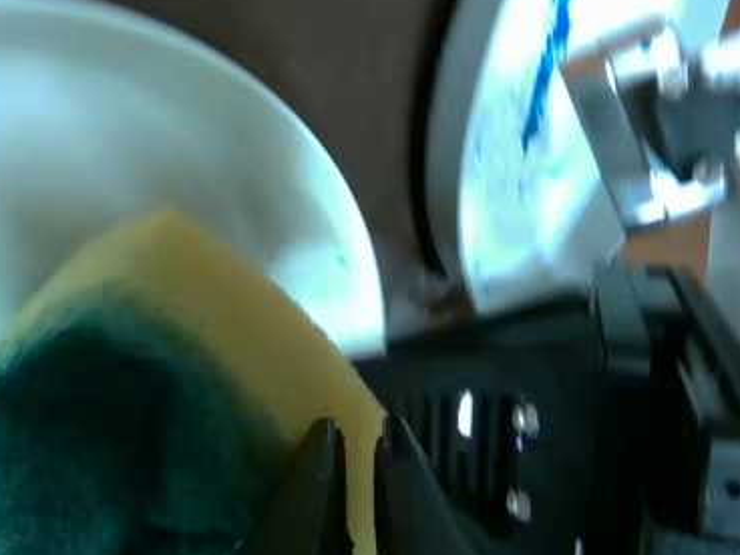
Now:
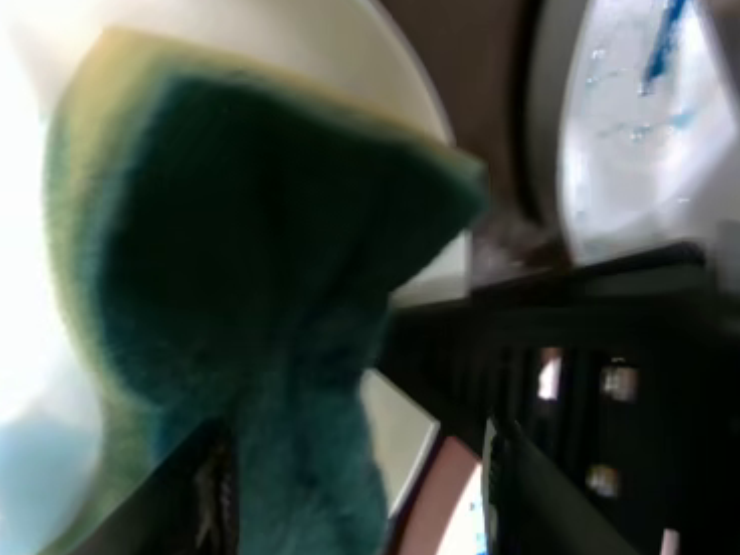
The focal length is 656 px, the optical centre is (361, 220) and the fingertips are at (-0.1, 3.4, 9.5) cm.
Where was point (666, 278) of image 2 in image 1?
[558, 327]
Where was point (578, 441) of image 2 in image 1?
[494, 472]
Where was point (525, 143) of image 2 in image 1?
[426, 207]
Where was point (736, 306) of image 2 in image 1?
[617, 347]
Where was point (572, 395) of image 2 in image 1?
[486, 433]
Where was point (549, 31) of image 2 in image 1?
[442, 108]
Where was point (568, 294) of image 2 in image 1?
[476, 342]
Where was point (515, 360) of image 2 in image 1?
[435, 407]
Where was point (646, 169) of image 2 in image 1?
[528, 217]
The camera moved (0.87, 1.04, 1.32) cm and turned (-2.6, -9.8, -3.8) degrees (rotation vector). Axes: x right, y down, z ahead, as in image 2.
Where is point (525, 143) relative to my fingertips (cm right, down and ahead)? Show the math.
Same point in image 1: (426, 207)
Lens distortion: small
Without the rotation = (426, 207) rotated by (2.6, 9.8, 3.8) degrees = (544, 185)
Disparity in y = 185 − 143 = 42 px
Pixels from centre = 185 − 220 = -35 px
Depth = (focal length × move down − pixels from centre × move ahead) ÷ disparity = (656 × 1.04 − (-35) × 1.32) ÷ 42 = (682.24 − (-46.2)) ÷ 42 = 728.44 ÷ 42 = 17.3 cm
Right of the camera = (x − centre x) × depth ÷ focal length = (525 − 361) × 17.3 ÷ 656 = 4.3 cm
Down from the camera = (y − centre y) × depth ÷ focal length = (143 − 220) × 17.3 ÷ 656 = -2.0 cm
Offset = (right, down, depth) − fingertips = (4.3, -2.0, 17.3) − (-0.1, 3.4, 9.5) = (4.4, -5.4, 7.8) cm
Between the fingers? no
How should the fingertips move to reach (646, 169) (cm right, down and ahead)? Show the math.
Same point in image 1: (528, 217)
Lens distortion: small
Without the rotation = (528, 217) rotated by (2.6, 9.8, 3.8) degrees = (655, 202)
Disparity in y = 202 − 169 = 33 px
Pixels from centre = 202 − 220 = -18 px
Depth = (focal length × move down − pixels from centre × move ahead) ÷ disparity = (656 × 1.04 − (-18) × 1.32) ÷ 33 = (682.24 − (-23.76)) ÷ 33 = 706 ÷ 33 = 21.4 cm
Right of the camera = (x − centre x) × depth ÷ focal length = (646 − 361) × 21.4 ÷ 656 = 9.3 cm
Down from the camera = (y − centre y) × depth ÷ focal length = (169 − 220) × 21.4 ÷ 656 = -1.7 cm
Offset = (right, down, depth) − fingertips = (9.3, -1.7, 21.4) − (-0.1, 3.4, 9.5) = (9.4, -5.1, 11.9) cm
Between the fingers? no
